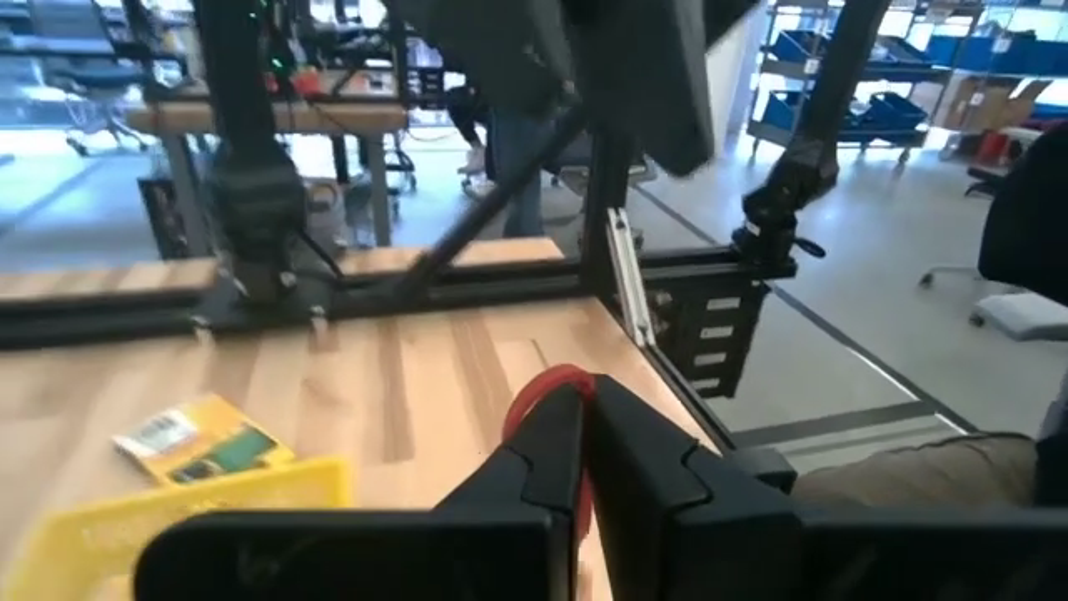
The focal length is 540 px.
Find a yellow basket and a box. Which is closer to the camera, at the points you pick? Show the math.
Yellow basket: at (84, 548), depth ≈ 28.5 cm
Box: at (985, 102), depth ≈ 448.1 cm
Compare the depths: 28.5 < 448.1
Closer to the camera: yellow basket
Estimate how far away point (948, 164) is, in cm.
503.2
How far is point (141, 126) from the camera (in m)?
1.573
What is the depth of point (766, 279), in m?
0.698
